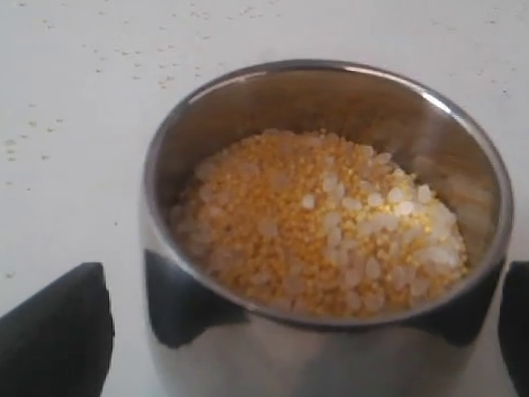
Laterally, the small steel cup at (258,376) lies away from the gripper tips by 0.8 centimeters left.
